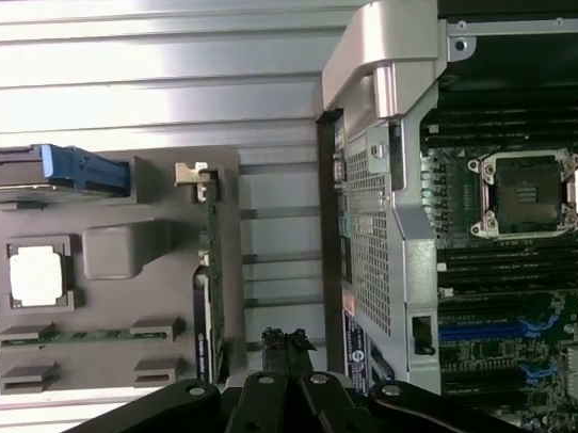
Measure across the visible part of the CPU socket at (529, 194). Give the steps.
Physical size ≈ 8.1 cm
Edges: (480, 196), (574, 193)
Apparent size = √((574 − 480)² + (196 − 193)²) = 94 px
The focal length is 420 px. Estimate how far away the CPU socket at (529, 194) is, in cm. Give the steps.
Distance from the camera = focal length × physical size ÷ apparent size = 420 × 8.1 ÷ 94 = 36.2 cm
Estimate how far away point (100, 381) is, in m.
0.37
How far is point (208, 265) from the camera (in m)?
0.29
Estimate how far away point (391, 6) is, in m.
0.21
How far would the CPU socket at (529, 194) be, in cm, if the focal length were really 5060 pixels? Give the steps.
Distance from the camera = focal length × physical size ÷ apparent size = 5060 × 8.1 ÷ 94 = 436.0 cm
